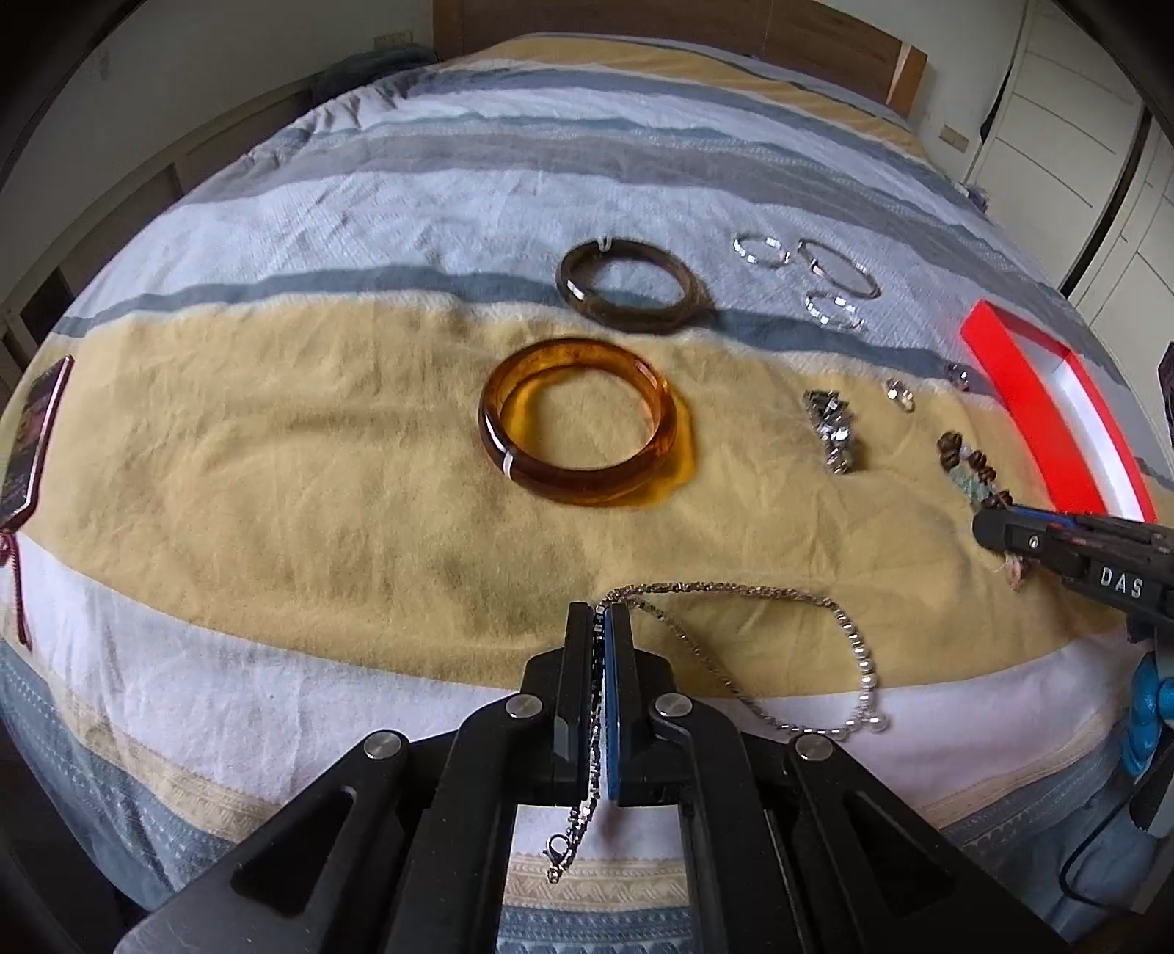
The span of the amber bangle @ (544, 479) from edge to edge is 7.2 centimetres.
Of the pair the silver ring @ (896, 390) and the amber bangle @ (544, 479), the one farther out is the silver ring.
